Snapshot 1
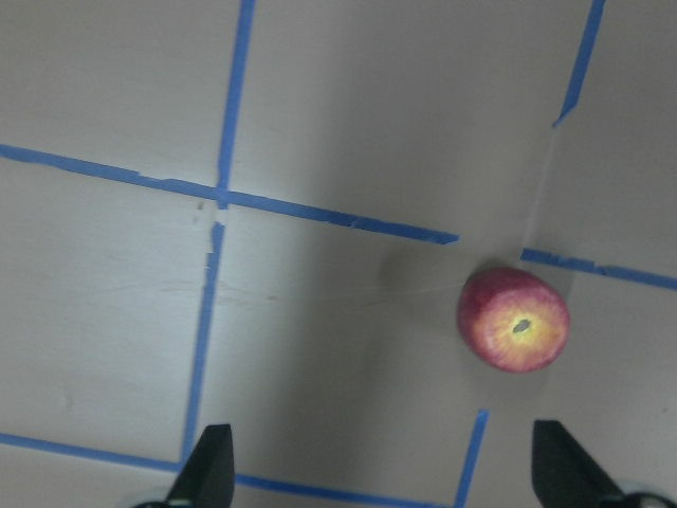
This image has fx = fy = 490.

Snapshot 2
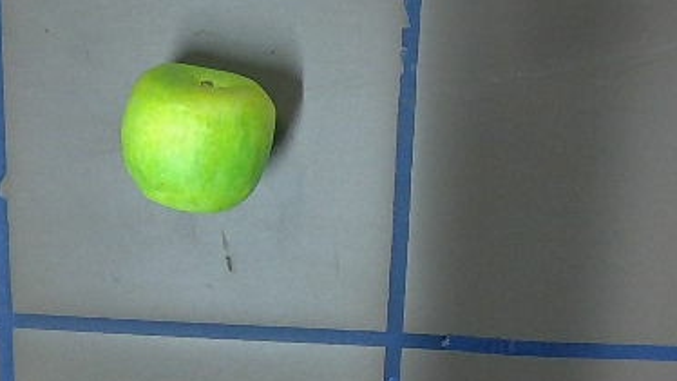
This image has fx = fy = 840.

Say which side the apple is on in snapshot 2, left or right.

Left

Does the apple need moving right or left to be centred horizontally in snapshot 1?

Left

